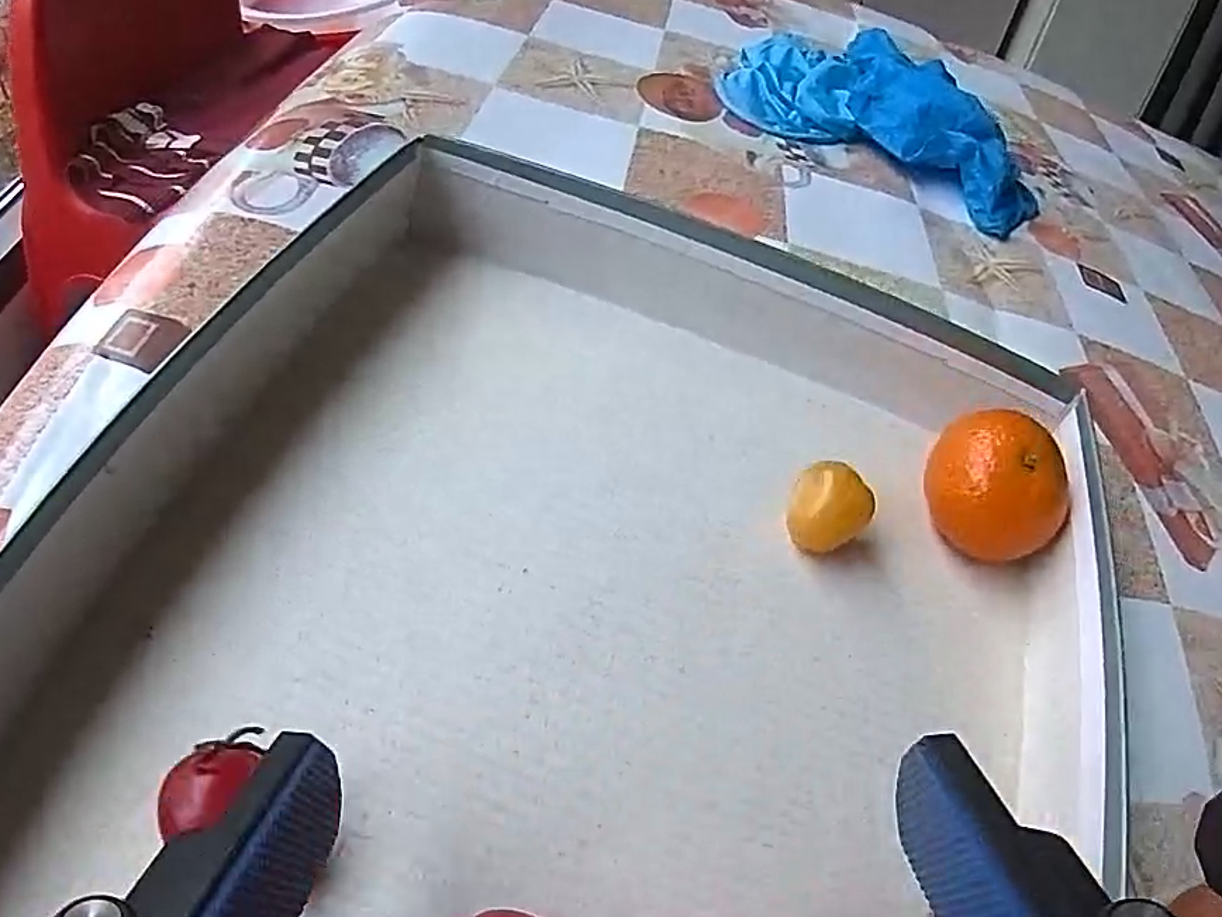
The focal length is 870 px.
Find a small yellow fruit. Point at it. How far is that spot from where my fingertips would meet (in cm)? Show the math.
Where the fingertips would meet: at (615, 738), depth ≈ 13.1 cm
Small yellow fruit: at (831, 506), depth ≈ 19.8 cm
Ahead = object depth − fingertip depth = 19.8 − 13.1 = 6.7 cm
Right of the fingertips ≈ 5.0 cm
Down from the fingertips ≈ -3.6 cm
Straight-line distance = √(ahead² + right² + down²) = √(6.7² + 5.0² + (-3.6)²) = 9.1 cm
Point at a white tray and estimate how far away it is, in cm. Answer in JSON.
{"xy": [463, 486], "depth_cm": 19.9}
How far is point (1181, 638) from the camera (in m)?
0.22
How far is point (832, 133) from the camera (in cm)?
37.0
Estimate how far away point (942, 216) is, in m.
0.35
